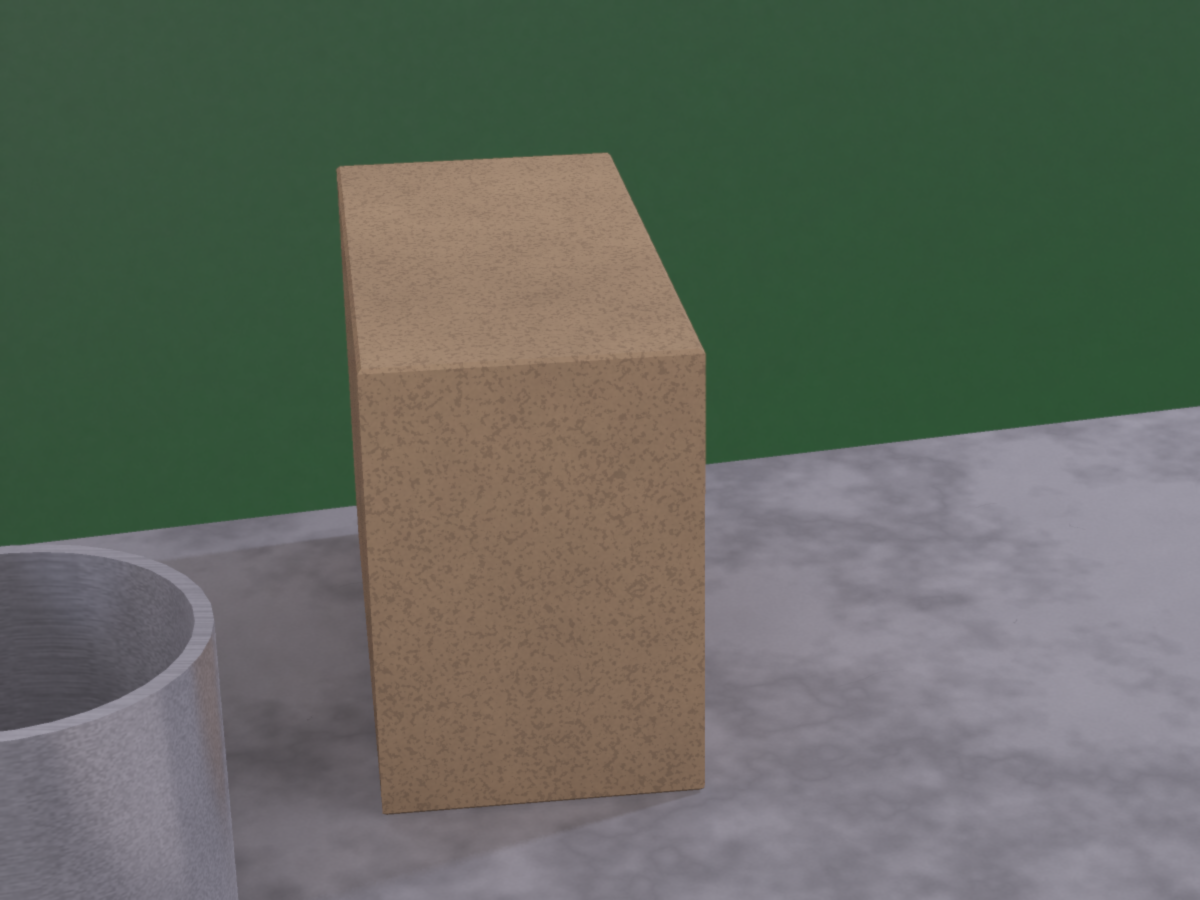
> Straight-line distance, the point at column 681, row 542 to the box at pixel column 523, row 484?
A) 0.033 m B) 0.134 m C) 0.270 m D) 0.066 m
A
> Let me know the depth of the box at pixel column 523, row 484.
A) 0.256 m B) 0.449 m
B
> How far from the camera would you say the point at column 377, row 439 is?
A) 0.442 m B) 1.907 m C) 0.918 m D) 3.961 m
A
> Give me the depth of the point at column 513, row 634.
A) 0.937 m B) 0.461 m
B
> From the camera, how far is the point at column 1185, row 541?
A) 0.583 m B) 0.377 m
A
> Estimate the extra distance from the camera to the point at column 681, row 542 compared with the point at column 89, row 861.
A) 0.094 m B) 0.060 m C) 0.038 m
A
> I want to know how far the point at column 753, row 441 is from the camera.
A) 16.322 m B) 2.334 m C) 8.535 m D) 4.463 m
B
